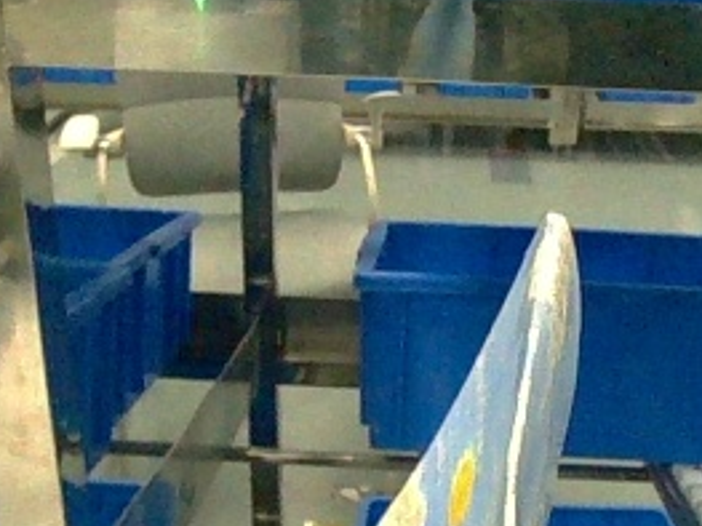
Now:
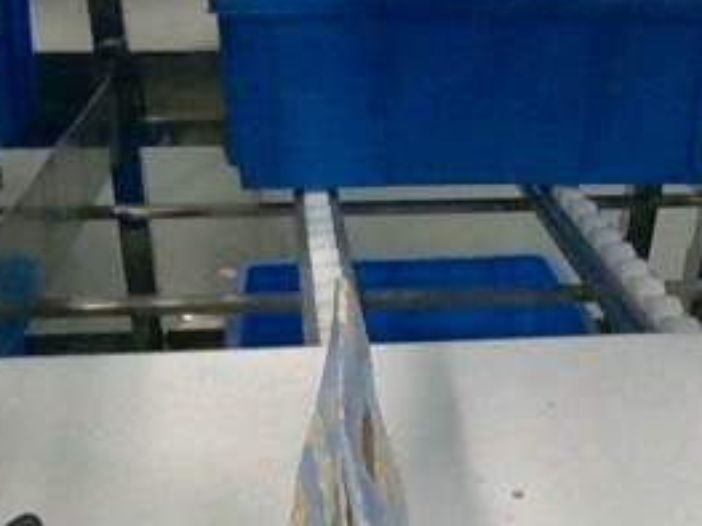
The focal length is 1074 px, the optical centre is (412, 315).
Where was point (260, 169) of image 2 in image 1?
[389, 432]
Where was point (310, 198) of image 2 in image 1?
hidden
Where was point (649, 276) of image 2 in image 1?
out of view
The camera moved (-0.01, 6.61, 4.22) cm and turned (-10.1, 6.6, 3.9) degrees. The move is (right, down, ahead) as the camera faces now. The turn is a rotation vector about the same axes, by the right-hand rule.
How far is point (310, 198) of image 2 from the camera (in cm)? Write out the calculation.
Same point in image 1: hidden, so can't triangulate
Depth ≈ 95.0 cm
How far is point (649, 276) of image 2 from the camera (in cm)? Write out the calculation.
Same point in image 1: out of view, so can't triangulate
Depth ≈ 79.0 cm
